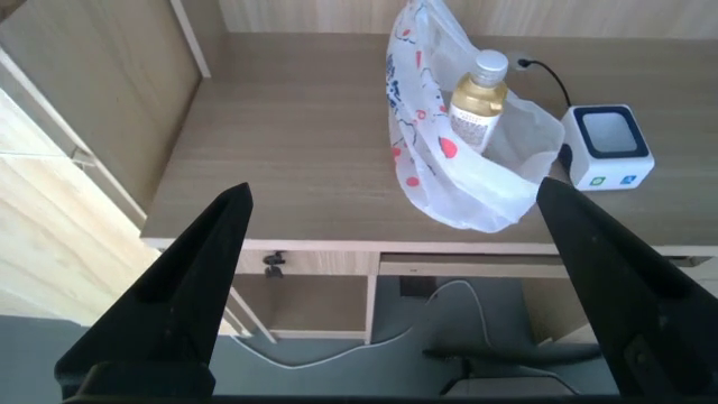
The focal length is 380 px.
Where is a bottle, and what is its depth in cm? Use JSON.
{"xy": [479, 93], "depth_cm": 38.5}
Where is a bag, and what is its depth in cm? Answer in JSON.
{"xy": [475, 190], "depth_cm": 40.5}
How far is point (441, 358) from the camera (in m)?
0.966
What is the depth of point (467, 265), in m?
0.503
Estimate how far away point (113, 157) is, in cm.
43.1
